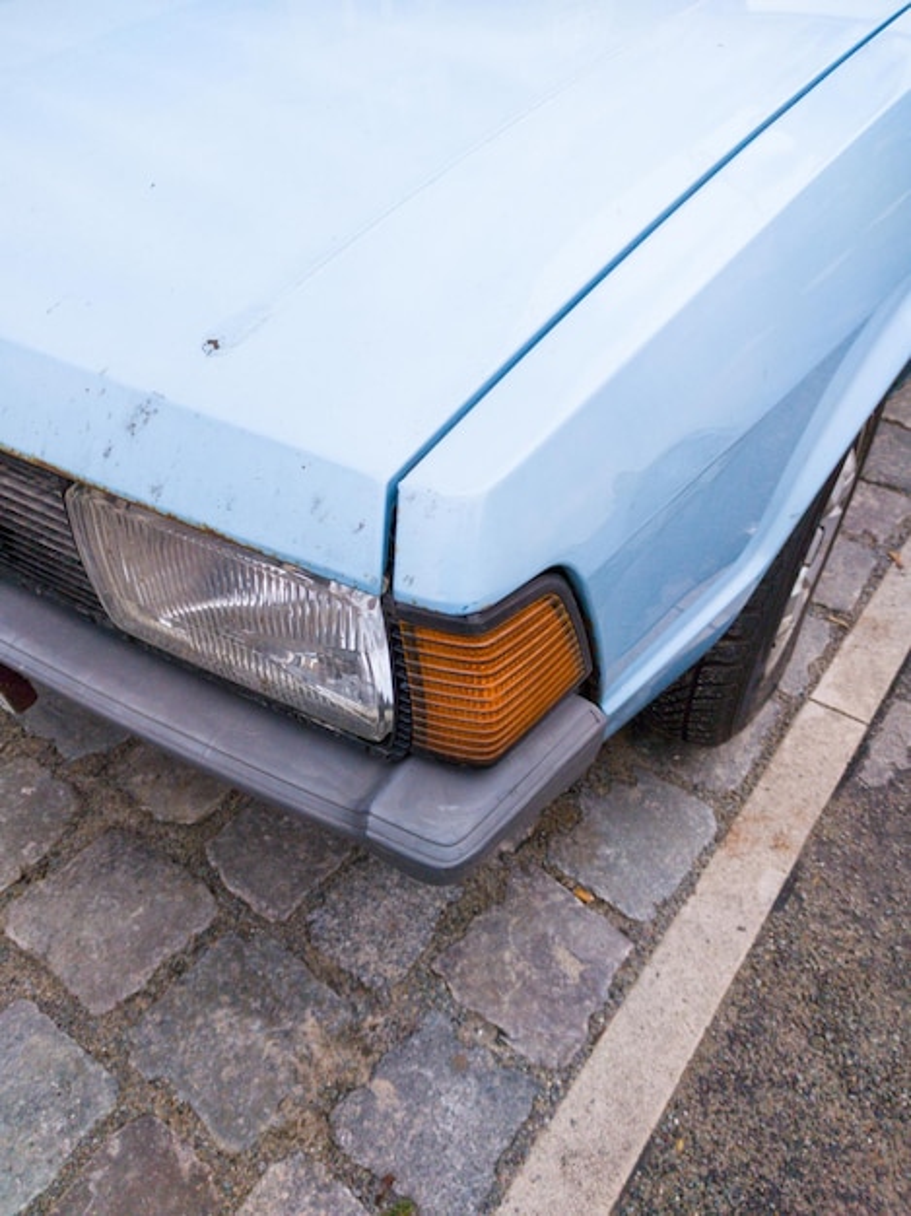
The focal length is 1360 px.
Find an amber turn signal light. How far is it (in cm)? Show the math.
Pixel: (492, 671)
Edges: (412, 729), (577, 610)
Span in the image = sqrt((577 - 412)^2 + (729 - 610)^2) = 203 px
Physical span: about 15.3 cm
Distance = focal length * physical span / span in the image = 1360 * 15.3 / 203 = 102.5 cm
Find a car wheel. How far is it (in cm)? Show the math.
Pixel: (762, 622)
Edges: (688, 739), (878, 412)
Span in the image = sqrt((878 - 688)^2 + (739 - 412)^2) = 378 px
Physical span: about 38.7 cm
Distance = focal length * physical span / span in the image = 1360 * 38.7 / 378 = 139.2 cm
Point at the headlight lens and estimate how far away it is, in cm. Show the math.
Pixel: (237, 614)
Edges: (70, 517), (393, 704)
Span in the image = sqrt((393 - 70)^2 + (704 - 517)^2) = 373 px
Physical span: about 29.1 cm
Distance = focal length * physical span / span in the image = 1360 * 29.1 / 373 = 106.1 cm
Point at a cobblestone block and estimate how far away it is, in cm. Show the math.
Pixel: (241, 1038)
Edges: (175, 1090), (315, 979)
Span in the image = sqrt((315 - 175)^2 + (1090 - 979)^2) = 179 px
Physical span: about 16.7 cm
Distance = focal length * physical span / span in the image = 1360 * 16.7 / 179 = 126.9 cm
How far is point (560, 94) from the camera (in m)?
1.183
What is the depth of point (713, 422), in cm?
107.7
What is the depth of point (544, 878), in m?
1.405
